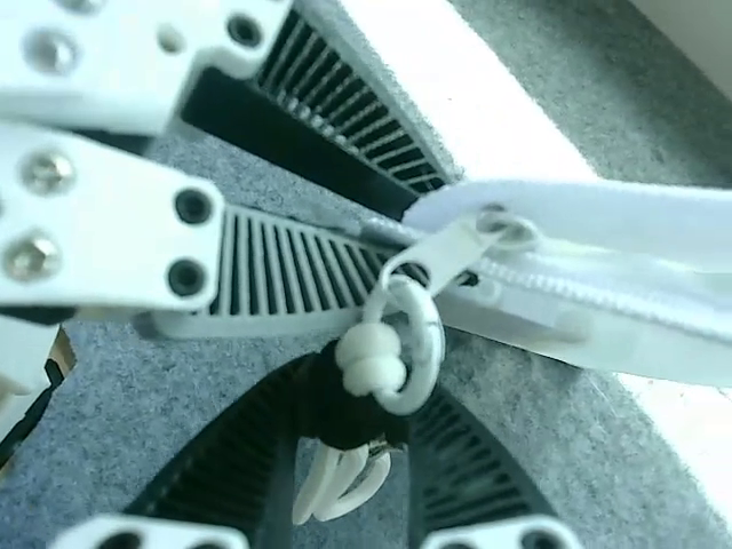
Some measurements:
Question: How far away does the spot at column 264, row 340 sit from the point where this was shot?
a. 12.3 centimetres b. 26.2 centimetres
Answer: b

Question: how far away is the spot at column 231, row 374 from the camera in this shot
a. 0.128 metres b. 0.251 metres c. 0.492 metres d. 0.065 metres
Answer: b

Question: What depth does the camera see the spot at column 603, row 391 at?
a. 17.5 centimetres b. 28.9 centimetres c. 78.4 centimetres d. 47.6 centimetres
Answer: b

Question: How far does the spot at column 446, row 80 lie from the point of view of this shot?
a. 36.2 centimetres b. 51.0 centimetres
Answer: a

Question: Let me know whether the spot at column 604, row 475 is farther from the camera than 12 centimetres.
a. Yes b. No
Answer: a

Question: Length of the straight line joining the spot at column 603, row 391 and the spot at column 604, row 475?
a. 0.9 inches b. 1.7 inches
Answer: b

